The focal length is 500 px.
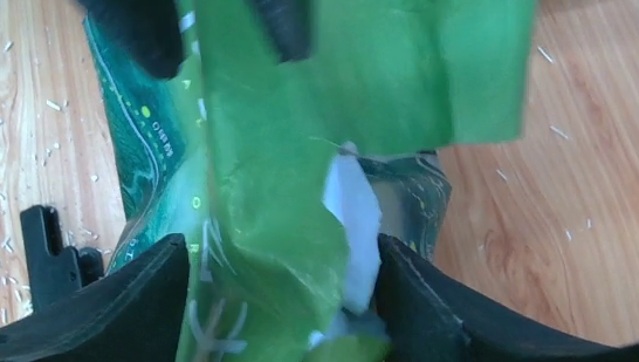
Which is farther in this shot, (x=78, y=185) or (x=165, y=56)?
(x=78, y=185)

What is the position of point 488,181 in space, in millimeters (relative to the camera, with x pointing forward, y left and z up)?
(306, -99, 0)

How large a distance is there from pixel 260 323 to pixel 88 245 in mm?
228

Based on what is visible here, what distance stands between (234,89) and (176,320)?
0.199 feet

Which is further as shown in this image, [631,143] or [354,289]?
[631,143]

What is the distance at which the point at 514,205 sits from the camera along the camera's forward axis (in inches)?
11.94

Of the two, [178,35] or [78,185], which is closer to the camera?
[178,35]

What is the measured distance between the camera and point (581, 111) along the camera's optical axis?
1.034ft

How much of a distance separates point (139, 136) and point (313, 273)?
4.76 inches

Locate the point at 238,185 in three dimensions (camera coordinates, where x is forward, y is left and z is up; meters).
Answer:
(0.109, 0.018, -0.001)

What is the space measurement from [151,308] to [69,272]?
204 millimetres

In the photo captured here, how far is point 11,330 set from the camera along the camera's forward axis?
3.02 inches

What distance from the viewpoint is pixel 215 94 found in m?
0.109

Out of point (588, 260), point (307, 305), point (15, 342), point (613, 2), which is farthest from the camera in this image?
point (613, 2)

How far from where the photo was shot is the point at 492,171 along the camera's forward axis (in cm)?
30.7

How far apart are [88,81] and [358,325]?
28.3cm

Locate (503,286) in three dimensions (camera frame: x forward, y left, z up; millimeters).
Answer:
(293, -104, -60)

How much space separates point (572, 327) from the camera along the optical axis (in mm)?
289

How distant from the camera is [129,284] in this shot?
102mm

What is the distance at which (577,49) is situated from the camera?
1.063ft

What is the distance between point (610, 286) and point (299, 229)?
0.841 ft

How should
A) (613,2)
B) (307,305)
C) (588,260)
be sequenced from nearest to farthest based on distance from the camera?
(307,305)
(588,260)
(613,2)

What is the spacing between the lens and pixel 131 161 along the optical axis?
0.678 ft
